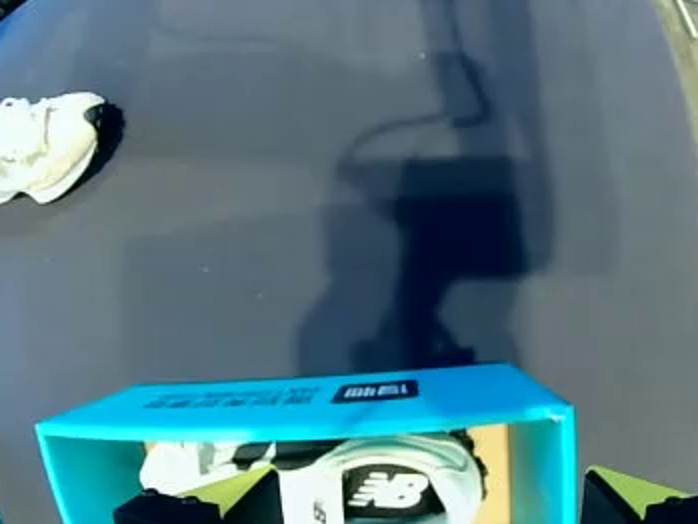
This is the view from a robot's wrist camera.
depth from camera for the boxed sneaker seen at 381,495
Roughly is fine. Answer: 29 centimeters
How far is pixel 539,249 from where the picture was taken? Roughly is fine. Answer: 34 centimeters
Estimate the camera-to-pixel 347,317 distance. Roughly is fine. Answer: 35 centimeters
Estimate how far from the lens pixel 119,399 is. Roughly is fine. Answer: 32 centimeters
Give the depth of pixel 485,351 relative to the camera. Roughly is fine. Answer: 33 centimeters
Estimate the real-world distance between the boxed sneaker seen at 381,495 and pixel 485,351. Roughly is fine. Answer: 15 centimeters
